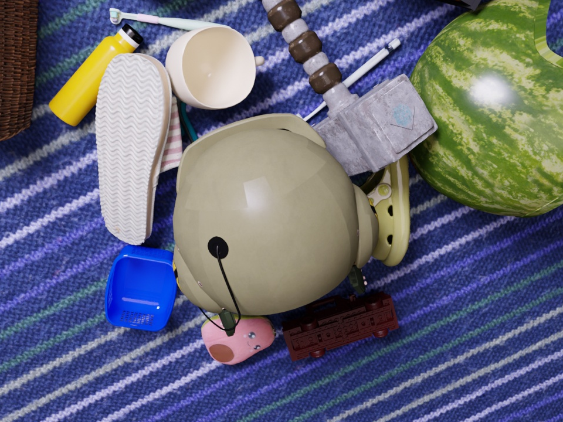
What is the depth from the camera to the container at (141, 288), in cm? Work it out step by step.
Opposite edges: (140, 246), (140, 329)
True size across the line of sight: about 12.1 cm
Size in pixels = 329 - 246 = 83 px
Focal length: about 540 px
Distance from the camera = focal length * true size / size in pixels = 540 * 12.1 / 83 = 78.7 cm
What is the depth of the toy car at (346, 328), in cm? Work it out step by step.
Opposite edges: (285, 339), (394, 305)
True size across the line of sight: about 17.6 cm
Size in pixels = sqrt((394 - 285)^2 + (339 - 305)^2) = 114 px
Distance from the camera = focal length * true size / size in pixels = 540 * 17.6 / 114 = 83.4 cm
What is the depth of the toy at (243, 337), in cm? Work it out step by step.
Opposite edges: (203, 343), (275, 334)
True size across the line of sight: about 11.0 cm
Size in pixels = sqrt((275 - 203)^2 + (343 - 334)^2) = 73 px
Distance from the camera = focal length * true size / size in pixels = 540 * 11.0 / 73 = 81.4 cm
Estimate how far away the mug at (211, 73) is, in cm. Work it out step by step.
Opposite edges: (165, 66), (256, 66)
True size across the line of sight: about 11.4 cm
Size in pixels = 256 - 165 = 91 px
Distance from the camera = focal length * true size / size in pixels = 540 * 11.4 / 91 = 67.6 cm
